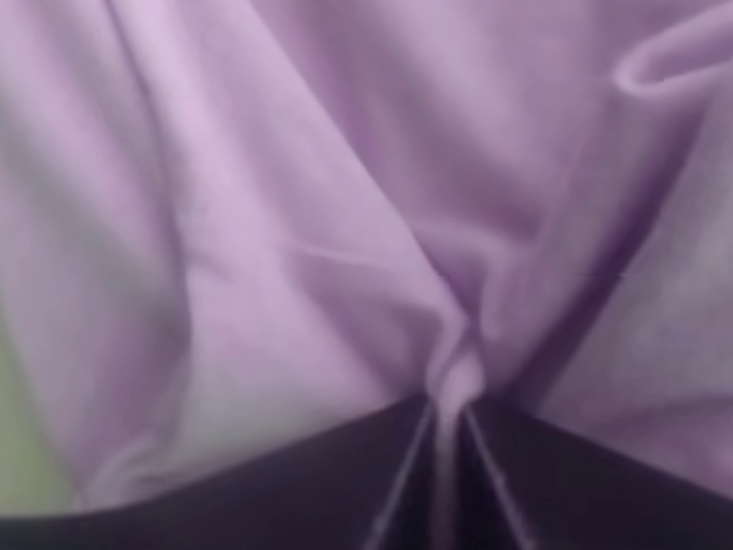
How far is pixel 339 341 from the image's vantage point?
4.47 inches

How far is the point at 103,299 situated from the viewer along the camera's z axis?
4.87 inches

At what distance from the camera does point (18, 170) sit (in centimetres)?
12.8

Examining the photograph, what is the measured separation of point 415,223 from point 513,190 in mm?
15

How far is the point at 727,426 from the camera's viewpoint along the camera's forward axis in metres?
0.094

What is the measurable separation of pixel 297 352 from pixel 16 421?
0.066 m

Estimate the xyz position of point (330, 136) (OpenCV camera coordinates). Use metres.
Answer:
(-0.006, -0.021, 0.115)

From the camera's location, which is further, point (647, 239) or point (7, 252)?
point (7, 252)

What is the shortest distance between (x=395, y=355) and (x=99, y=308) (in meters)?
0.051

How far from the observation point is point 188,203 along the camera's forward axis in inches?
4.59

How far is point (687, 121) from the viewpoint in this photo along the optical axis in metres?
0.095

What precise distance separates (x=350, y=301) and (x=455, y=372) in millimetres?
19

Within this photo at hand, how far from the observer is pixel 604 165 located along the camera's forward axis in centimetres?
9.9

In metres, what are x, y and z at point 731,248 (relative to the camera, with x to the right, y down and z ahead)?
(0.048, -0.003, 0.092)

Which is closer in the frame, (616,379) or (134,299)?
(616,379)

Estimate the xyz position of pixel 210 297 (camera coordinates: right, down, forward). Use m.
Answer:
(-0.024, 0.004, 0.114)

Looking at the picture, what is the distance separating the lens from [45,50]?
12.6cm

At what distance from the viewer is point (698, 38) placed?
9.7 centimetres

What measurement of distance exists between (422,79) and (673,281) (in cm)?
4.6

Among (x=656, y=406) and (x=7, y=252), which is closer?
(x=656, y=406)

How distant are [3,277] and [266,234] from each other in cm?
5.6
